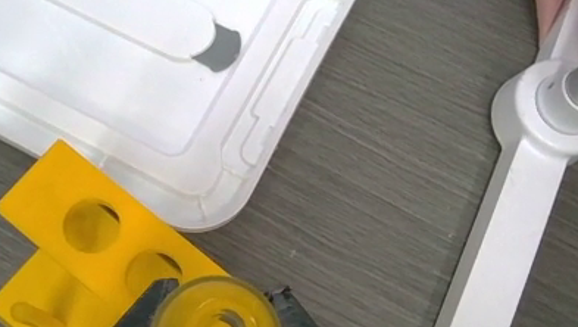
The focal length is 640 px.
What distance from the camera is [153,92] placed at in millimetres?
358

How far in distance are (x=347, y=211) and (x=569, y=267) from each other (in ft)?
0.415

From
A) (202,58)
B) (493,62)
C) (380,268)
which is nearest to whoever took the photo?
(380,268)

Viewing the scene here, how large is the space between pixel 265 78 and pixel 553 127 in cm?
15.7

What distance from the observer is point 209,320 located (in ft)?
0.366

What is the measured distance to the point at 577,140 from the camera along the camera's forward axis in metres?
0.355

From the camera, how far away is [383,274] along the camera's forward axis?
34.4 centimetres

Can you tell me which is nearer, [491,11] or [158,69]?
[158,69]

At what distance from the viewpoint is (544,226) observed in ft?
1.130

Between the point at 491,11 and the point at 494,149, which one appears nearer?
the point at 494,149

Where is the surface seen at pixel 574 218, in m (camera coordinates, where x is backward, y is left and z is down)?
(-0.372, -0.159, 0.032)

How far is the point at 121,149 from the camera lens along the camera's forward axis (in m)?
0.339

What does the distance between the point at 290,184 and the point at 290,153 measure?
0.018 meters

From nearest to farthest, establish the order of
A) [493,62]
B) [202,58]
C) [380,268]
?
[380,268] < [202,58] < [493,62]

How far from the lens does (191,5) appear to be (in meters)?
0.380

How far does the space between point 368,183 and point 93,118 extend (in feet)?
0.513

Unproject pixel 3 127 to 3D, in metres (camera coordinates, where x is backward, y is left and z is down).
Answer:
(-0.332, 0.154, -0.020)

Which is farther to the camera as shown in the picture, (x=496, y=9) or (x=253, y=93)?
(x=496, y=9)

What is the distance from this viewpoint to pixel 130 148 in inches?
13.42

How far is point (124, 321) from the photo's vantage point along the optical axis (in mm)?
110

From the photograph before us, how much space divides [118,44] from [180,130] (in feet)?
0.210

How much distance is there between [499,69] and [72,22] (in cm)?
25.3

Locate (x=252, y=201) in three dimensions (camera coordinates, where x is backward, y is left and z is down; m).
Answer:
(-0.348, 0.021, 0.021)
